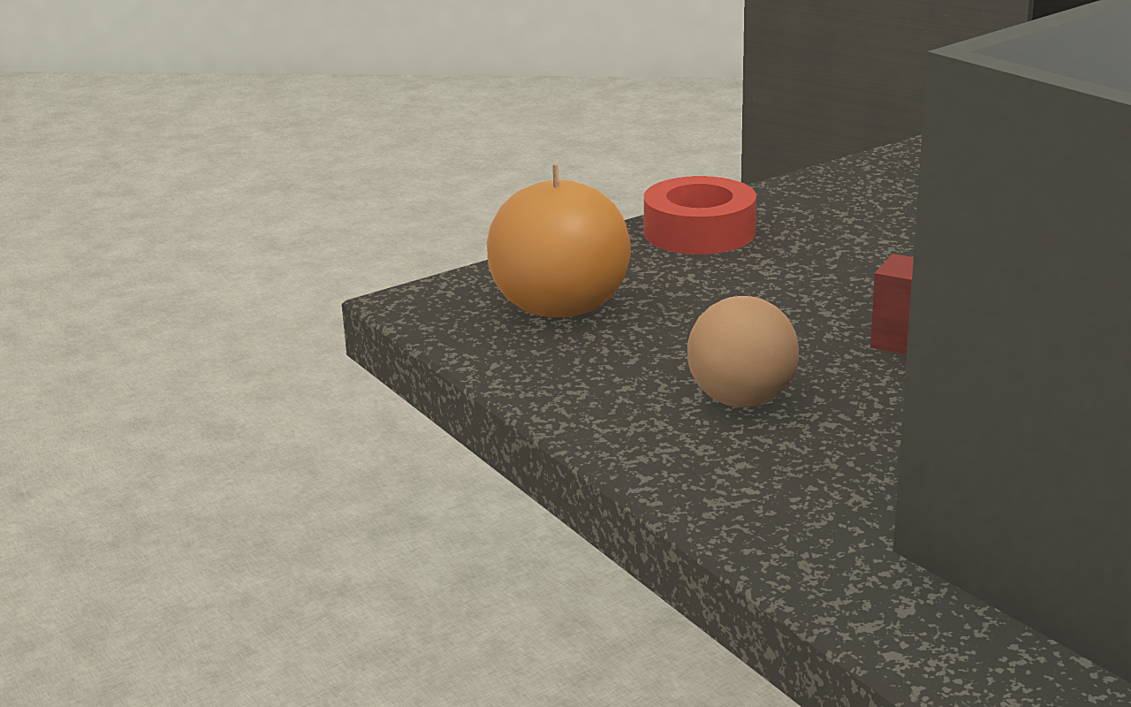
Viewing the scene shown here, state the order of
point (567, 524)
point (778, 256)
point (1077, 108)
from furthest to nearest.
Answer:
point (778, 256) → point (567, 524) → point (1077, 108)

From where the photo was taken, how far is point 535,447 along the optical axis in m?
0.624

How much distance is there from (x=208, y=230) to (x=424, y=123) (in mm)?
698

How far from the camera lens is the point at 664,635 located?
1.935 m

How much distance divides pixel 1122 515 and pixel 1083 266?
0.239 feet

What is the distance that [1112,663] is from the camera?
485 millimetres

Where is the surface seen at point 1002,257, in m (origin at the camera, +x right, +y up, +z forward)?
(0.125, 0.027, 0.472)

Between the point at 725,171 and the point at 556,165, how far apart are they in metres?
2.656

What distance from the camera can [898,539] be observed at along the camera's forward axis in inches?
21.40

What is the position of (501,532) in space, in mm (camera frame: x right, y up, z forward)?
(-83, -233, 2146)

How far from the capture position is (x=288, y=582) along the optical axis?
6.749 ft

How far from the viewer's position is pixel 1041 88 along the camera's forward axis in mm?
444

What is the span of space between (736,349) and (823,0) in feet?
4.120

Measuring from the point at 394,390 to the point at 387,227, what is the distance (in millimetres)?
2411

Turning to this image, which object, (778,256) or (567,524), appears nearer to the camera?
(567,524)

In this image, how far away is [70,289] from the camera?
9.483 ft

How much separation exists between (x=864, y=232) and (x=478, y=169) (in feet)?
8.595

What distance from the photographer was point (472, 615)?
1.983 metres

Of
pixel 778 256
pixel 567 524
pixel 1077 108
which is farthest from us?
pixel 778 256

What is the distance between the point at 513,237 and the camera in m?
0.688

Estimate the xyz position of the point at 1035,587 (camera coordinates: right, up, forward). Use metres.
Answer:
(0.143, -0.071, 0.501)

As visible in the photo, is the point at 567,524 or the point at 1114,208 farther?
the point at 567,524
